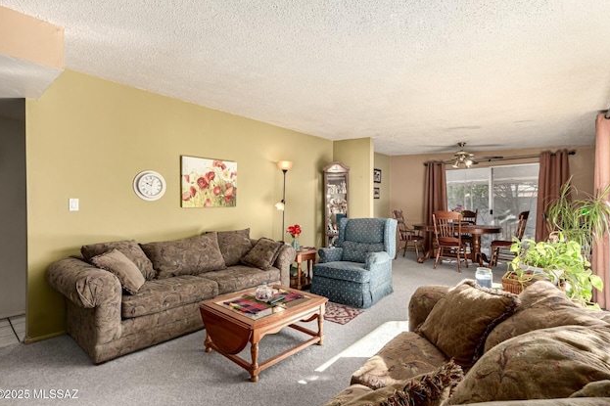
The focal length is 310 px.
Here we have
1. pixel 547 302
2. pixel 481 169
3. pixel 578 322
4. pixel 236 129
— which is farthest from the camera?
pixel 481 169

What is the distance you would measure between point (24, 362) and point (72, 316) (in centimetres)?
42

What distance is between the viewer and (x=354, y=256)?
427 cm

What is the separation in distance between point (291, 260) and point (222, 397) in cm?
205

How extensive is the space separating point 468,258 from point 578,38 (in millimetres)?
5081

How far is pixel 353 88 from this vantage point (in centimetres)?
325

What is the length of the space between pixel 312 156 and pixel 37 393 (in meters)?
4.55

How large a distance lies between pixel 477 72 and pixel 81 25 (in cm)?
315

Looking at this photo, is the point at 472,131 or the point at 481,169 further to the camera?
the point at 481,169

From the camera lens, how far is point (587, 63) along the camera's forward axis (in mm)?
2587

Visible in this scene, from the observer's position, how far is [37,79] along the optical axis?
2.35m

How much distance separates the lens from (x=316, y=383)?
216cm

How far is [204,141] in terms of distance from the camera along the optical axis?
3.99 metres

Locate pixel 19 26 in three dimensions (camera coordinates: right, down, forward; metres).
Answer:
(-1.80, -1.11, 2.00)

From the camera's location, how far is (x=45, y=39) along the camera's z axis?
2.11 meters

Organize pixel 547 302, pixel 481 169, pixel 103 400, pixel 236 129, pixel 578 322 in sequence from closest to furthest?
pixel 578 322, pixel 547 302, pixel 103 400, pixel 236 129, pixel 481 169

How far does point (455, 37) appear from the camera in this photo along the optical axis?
2.21 metres

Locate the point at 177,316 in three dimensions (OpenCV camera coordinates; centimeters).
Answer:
(-114, 102, 282)

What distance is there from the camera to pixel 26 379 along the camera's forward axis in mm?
2203

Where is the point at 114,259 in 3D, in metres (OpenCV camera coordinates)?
(-1.61, 0.48, 2.67)

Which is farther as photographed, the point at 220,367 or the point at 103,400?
the point at 220,367

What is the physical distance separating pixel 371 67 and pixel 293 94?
1016 millimetres

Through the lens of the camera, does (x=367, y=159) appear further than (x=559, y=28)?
Yes
